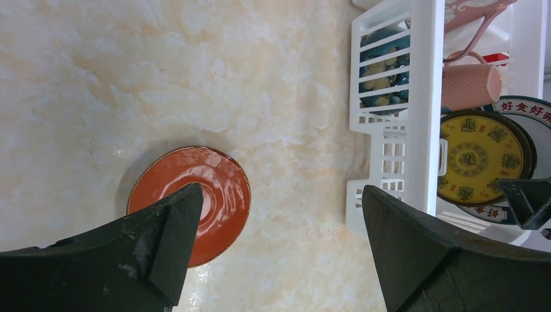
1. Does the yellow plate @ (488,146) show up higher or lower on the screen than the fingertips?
higher
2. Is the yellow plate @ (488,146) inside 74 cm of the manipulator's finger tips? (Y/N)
Y
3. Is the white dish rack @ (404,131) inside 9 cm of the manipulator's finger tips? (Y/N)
N
